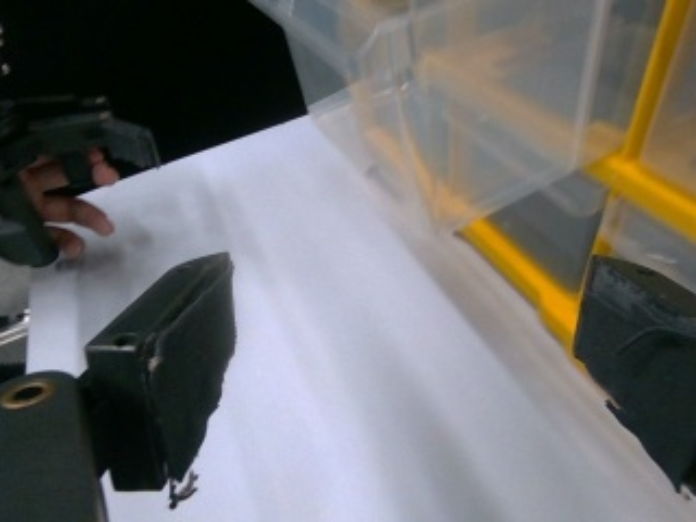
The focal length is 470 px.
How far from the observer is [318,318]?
306mm

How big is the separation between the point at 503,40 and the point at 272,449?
217mm

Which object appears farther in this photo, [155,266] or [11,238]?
[155,266]

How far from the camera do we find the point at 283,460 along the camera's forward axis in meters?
0.245

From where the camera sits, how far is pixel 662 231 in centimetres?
17.3

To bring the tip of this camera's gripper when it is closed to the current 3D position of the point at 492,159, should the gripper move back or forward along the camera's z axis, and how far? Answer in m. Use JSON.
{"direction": "forward", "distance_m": 0.054}

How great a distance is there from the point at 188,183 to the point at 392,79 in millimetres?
342

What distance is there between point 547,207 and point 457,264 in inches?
3.47

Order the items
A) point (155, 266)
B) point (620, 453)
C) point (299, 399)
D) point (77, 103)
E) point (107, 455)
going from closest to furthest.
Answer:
point (107, 455)
point (620, 453)
point (299, 399)
point (77, 103)
point (155, 266)

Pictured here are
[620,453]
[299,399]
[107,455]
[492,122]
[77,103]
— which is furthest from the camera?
[77,103]

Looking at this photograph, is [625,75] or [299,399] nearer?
[625,75]

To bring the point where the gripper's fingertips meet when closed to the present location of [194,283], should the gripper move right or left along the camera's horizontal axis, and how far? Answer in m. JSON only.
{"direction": "left", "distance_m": 0.039}

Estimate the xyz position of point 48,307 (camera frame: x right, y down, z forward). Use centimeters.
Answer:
(-22.1, 3.5, 35.2)

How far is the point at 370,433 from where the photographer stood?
9.72 inches

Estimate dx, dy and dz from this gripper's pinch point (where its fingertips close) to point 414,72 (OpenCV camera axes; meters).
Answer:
(0.008, -0.061, 0.023)

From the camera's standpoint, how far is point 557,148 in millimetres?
171

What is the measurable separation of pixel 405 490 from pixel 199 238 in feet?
0.820

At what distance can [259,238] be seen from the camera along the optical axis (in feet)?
1.217

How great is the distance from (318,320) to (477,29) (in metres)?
0.209

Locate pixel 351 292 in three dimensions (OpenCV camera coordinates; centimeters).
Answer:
(0.2, 2.1, 31.8)

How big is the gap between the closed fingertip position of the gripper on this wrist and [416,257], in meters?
0.222

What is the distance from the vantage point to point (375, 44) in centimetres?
13.2

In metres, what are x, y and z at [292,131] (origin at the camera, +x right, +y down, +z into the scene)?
(-0.056, -0.131, 0.479)

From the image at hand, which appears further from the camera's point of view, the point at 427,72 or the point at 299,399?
the point at 299,399

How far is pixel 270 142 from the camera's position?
0.470 m

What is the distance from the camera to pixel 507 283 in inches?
11.84

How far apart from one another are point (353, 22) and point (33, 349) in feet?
1.031
